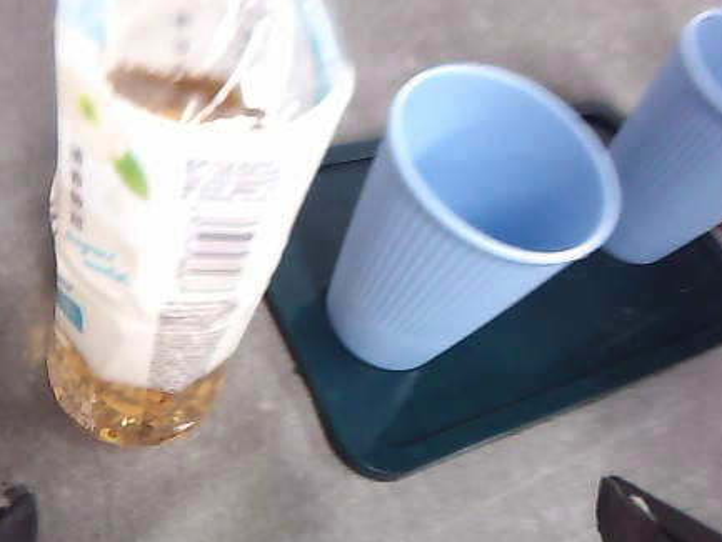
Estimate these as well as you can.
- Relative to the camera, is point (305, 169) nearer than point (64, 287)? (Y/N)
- Y
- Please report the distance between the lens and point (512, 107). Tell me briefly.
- From the viewpoint of this photo, point (512, 107) is 29.3 centimetres away.
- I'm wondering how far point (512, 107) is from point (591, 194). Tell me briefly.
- The distance from point (591, 194) to point (512, 107) is 4.6 centimetres.
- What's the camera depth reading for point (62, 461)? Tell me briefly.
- The range from the camera to point (62, 461) is 26.2 centimetres.
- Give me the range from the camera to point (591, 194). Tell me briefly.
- The estimated depth of point (591, 194) from the camera is 27.5 centimetres.
